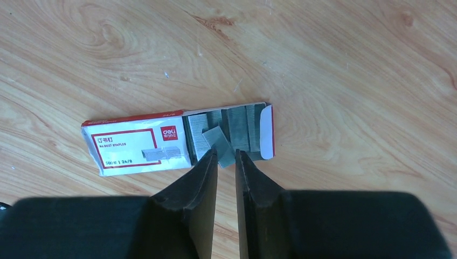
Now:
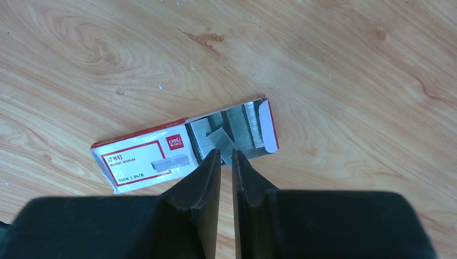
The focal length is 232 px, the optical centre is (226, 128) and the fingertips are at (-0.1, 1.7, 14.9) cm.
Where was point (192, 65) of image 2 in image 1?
[199, 51]
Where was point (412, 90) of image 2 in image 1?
[439, 82]
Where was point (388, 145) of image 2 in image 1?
[407, 142]
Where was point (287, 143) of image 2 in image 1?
[298, 136]
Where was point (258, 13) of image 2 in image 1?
out of view
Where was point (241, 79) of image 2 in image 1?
[251, 66]
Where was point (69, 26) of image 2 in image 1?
[72, 6]
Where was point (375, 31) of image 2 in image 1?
[401, 16]
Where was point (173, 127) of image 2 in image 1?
[170, 118]
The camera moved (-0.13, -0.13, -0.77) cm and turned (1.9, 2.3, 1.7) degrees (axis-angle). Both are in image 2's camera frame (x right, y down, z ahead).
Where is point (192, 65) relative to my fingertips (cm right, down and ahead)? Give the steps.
Same point in image 1: (199, 51)
Lens distortion: small
With the camera's turn undone = (199, 51) rotated by (-1.9, -2.3, -1.7) degrees = (188, 60)
Disparity in y = 60 - 65 = -5 px, too small to triangulate
Depth by eye ~ 15.1 cm
Right of the camera = (x - centre x) * depth / focal length = (192 - 226) * 15.1 / 232 = -2.2 cm
Down from the camera = (y - centre y) * depth / focal length = (65 - 128) * 15.1 / 232 = -4.1 cm
From the fingertips = (right, down, depth) - fingertips = (-2.2, -4.1, 15.1) - (-0.1, 1.7, 14.9) = (-2.1, -5.8, 0.2) cm
Is that point where the fingertips would close? no
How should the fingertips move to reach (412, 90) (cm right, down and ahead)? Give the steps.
Same point in image 1: (439, 82)
Lens distortion: small
With the camera's turn undone = (439, 82) rotated by (-1.9, -2.3, -1.7) degrees = (420, 85)
Disparity in x = 420 - 412 = 8 px, too small to triangulate
Depth by eye ~ 16.3 cm
Right of the camera ~ 13.3 cm
Down from the camera ~ -2.7 cm
From the fingertips = (right, down, depth) - fingertips = (13.3, -2.7, 16.3) - (-0.1, 1.7, 14.9) = (13.4, -4.4, 1.4) cm
Is that point where the fingertips would close? no
